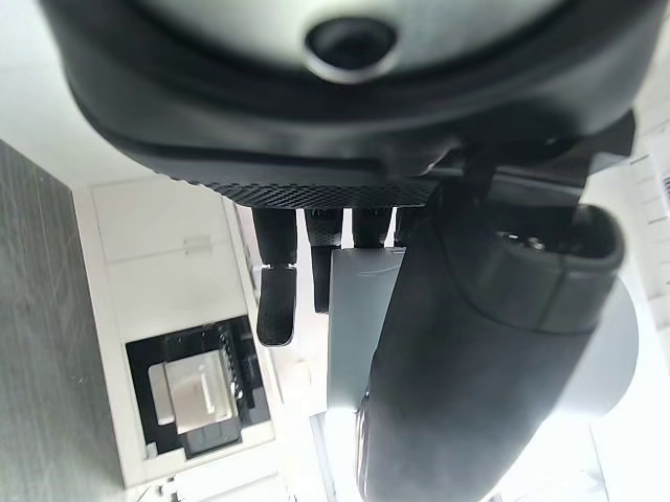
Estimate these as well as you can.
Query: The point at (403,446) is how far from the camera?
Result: 79 mm
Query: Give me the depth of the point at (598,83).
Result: 45 mm
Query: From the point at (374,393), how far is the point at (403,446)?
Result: 14 mm
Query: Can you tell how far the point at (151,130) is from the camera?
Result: 51 mm
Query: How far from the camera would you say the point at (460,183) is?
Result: 60 mm
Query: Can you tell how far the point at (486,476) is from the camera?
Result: 76 mm
